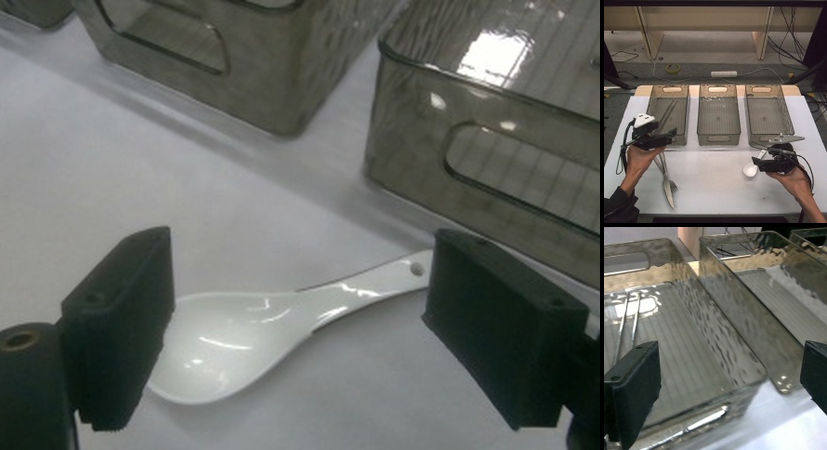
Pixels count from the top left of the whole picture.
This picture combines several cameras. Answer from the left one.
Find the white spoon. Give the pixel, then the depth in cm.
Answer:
(261, 329), 16.7 cm

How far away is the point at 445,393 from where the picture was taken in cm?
16.1

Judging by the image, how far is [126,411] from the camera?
69 mm

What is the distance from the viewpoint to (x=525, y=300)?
7.3cm

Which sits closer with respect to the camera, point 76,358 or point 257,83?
point 76,358

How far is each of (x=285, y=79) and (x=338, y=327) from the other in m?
0.110

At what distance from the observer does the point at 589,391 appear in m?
0.067

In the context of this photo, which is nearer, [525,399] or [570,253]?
[525,399]

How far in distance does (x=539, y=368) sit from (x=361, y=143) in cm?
16.0

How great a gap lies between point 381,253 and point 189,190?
99 mm

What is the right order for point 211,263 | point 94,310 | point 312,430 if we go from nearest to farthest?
1. point 94,310
2. point 312,430
3. point 211,263

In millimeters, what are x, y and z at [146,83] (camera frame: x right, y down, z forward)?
(-93, -86, 241)

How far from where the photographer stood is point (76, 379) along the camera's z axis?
0.209 ft

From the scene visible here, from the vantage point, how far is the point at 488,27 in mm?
253

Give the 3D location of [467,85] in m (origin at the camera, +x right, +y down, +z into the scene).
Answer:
(0.052, -0.044, 0.132)

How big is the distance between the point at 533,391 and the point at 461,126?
0.097 m

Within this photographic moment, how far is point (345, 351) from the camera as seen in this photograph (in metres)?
0.169

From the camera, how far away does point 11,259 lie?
189mm
